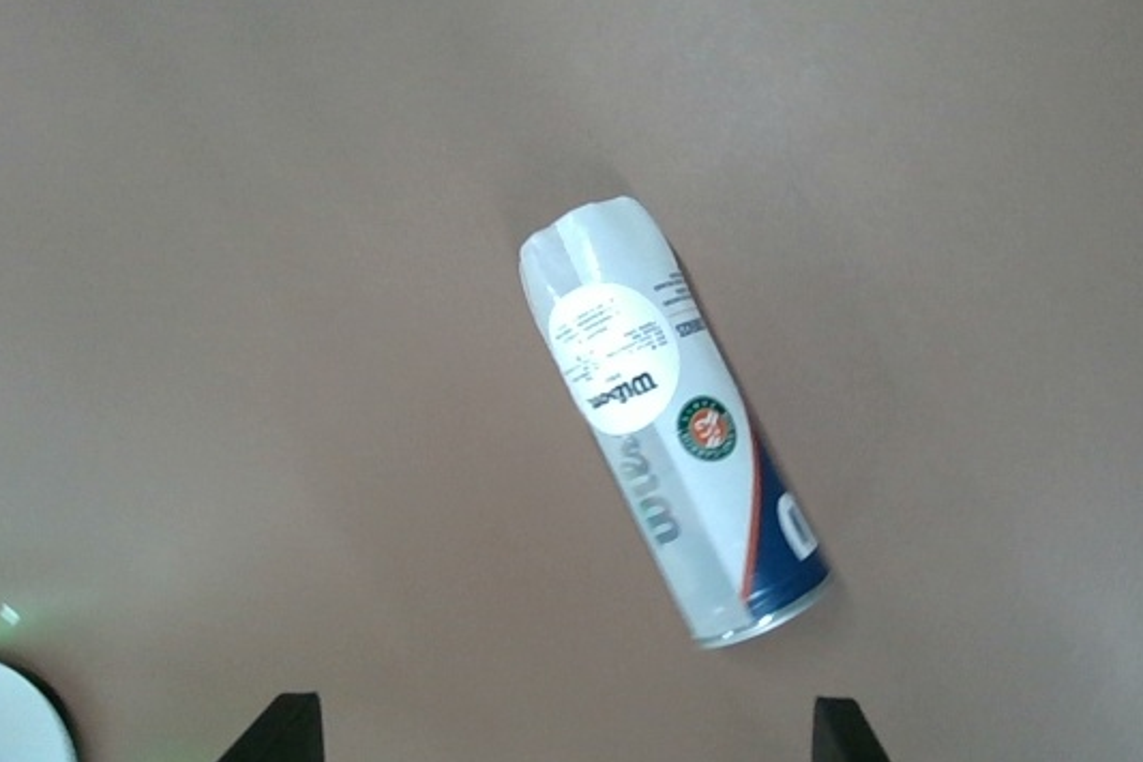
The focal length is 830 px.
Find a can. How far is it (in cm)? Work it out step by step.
Position in the image: (616, 312)
Edge pixels: (568, 215), (773, 626)
Size in the image = sqrt((773 - 568)^2 + (626 - 215)^2) = 459 px
Real size ≈ 21.3 cm
Depth = focal length * real size / size in the image = 830 * 21.3 / 459 = 38.5 cm
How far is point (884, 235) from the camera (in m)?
0.411
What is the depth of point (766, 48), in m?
0.415
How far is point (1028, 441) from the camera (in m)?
0.406
